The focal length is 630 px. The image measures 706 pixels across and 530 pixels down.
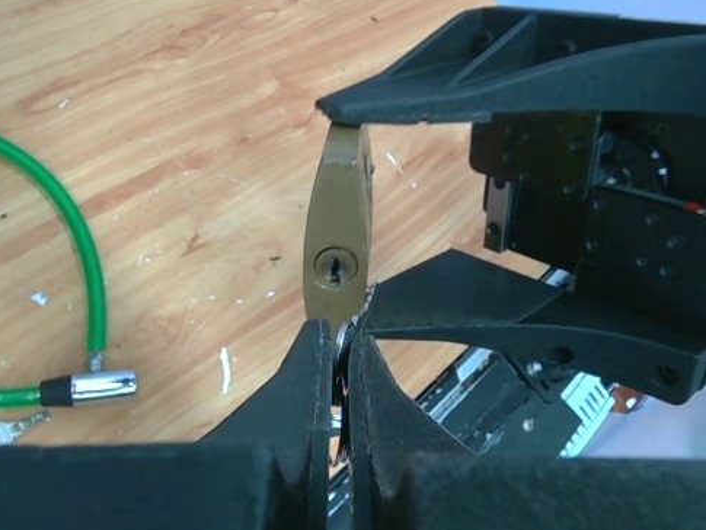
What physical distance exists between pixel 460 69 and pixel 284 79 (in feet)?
1.341

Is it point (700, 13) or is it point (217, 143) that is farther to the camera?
point (700, 13)

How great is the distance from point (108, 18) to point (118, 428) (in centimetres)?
34.1

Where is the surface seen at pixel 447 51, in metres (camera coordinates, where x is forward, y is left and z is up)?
(0.206, -0.031, 0.070)

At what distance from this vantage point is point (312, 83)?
59.3 centimetres

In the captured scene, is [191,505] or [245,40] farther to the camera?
[245,40]

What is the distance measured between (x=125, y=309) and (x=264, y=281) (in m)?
0.107

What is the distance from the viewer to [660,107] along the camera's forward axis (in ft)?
0.556

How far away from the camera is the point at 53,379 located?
0.392 m

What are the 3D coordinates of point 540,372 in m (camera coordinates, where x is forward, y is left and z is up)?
(0.568, -0.169, -0.096)

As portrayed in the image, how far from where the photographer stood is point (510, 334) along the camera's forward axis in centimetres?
20.8

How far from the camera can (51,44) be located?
49.5 cm

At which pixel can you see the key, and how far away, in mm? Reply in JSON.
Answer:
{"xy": [8, 427], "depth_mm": 383}

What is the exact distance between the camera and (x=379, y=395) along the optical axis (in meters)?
0.100

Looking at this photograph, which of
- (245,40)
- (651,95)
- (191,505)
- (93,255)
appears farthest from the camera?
(245,40)

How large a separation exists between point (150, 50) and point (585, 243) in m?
0.440

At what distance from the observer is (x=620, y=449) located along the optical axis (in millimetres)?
588

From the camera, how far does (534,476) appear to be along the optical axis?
34mm
